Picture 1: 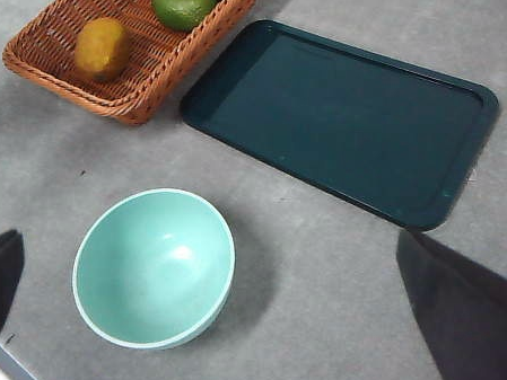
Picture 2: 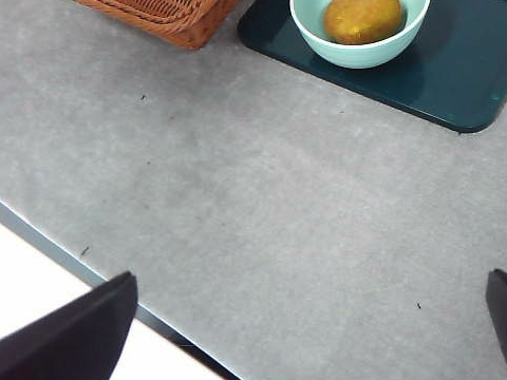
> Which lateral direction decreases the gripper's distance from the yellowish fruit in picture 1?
left
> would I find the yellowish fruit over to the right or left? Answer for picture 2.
right
